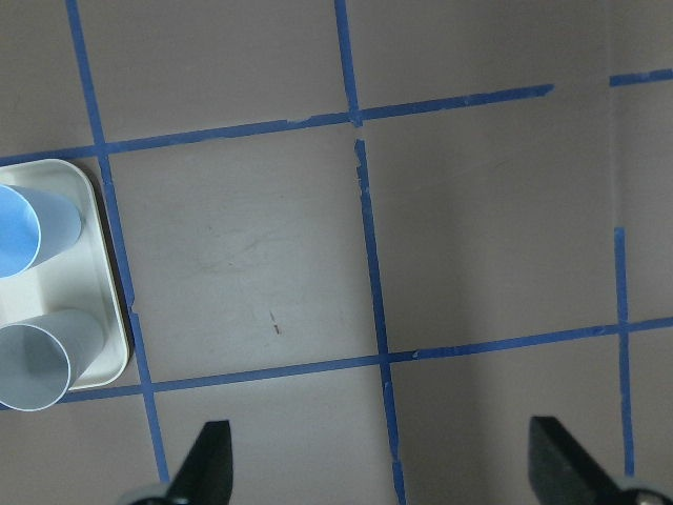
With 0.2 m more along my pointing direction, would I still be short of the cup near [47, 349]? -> yes
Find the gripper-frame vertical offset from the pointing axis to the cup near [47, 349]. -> down: 0.065 m
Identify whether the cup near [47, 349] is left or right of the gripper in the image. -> left
